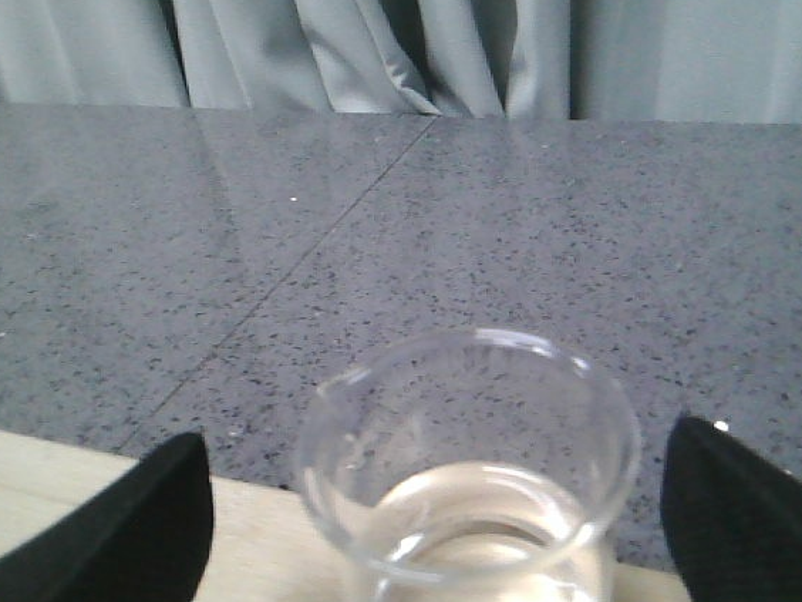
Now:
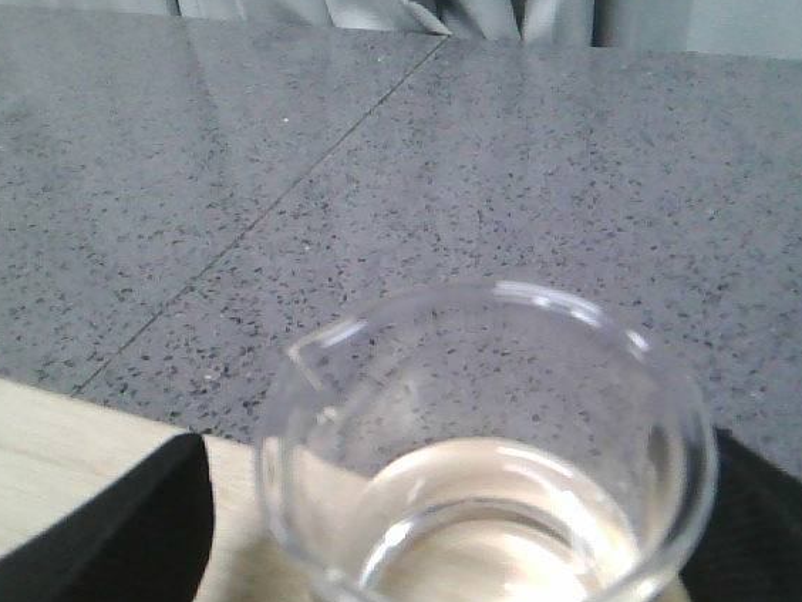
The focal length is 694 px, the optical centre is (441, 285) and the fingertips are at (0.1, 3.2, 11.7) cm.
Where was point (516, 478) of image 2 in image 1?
[501, 494]
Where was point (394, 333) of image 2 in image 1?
[399, 376]
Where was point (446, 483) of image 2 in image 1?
[447, 502]
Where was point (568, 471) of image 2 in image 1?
[538, 479]
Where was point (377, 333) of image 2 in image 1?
[385, 376]
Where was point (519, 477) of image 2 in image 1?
[502, 491]
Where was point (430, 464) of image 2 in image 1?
[432, 483]
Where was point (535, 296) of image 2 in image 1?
[507, 338]
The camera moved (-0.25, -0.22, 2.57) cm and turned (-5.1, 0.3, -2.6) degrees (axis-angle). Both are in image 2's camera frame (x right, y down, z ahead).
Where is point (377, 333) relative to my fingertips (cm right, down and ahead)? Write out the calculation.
Same point in image 1: (385, 376)
Lens distortion: small, but the shift is too small to rely on once the turn is undone
Estimated depth ≈ 15.7 cm
Right of the camera = (x - centre x) · depth / focal length = (377 - 441) · 15.7 / 694 = -1.4 cm
Down from the camera = (y - centre y) · depth / focal length = (333 - 285) · 15.7 / 694 = 1.1 cm
From the fingertips = (right, down, depth) - fingertips = (-1.4, 1.1, 15.7) - (0.1, 3.2, 11.7) = (-1.5, -2.1, 4.0) cm
Is that point where the fingertips would close? no
